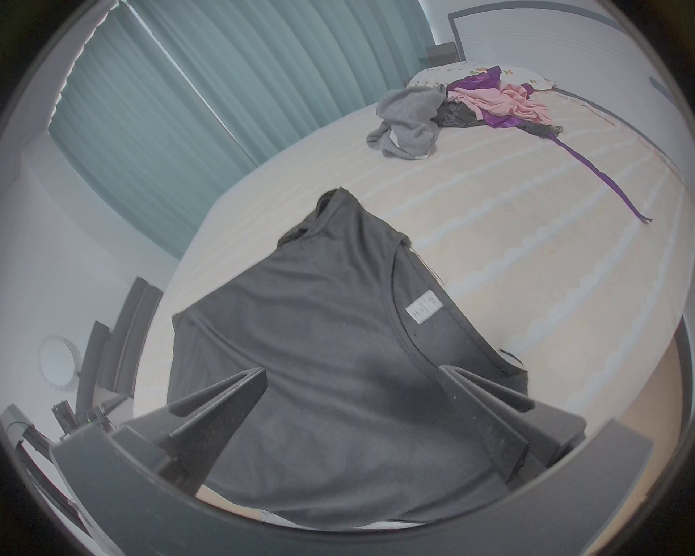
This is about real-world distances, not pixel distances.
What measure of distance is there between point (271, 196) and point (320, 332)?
1.694 ft

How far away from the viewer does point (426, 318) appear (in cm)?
16.9

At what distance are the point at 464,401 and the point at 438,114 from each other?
22.57 inches

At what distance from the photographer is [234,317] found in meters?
0.294

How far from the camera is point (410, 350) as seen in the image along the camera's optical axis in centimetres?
16.0

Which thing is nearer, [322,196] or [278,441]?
[278,441]

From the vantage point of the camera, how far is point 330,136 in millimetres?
701

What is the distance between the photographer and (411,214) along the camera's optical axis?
0.252 m

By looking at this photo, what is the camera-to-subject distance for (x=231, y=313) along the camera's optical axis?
304mm

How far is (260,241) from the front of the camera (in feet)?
1.335

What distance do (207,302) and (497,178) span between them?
60.7 centimetres

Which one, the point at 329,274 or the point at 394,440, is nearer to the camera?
the point at 394,440

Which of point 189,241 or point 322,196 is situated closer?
point 322,196

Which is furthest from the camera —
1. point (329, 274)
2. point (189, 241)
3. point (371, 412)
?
point (189, 241)

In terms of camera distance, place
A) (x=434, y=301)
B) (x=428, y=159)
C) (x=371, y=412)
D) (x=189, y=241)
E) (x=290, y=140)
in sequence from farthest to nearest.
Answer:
(x=189, y=241) > (x=290, y=140) > (x=428, y=159) > (x=434, y=301) > (x=371, y=412)

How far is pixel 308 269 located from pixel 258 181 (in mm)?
772

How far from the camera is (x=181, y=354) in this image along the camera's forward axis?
326 mm

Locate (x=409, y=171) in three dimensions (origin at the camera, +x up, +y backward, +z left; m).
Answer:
(0.197, -0.308, -0.116)

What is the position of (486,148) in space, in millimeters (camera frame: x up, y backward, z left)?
(248, -262, -267)

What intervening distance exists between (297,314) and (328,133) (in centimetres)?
91.0

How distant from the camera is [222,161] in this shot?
1233 millimetres

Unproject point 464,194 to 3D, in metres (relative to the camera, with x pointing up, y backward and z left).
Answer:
(0.120, -0.230, -0.169)

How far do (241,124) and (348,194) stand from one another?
149.7 cm
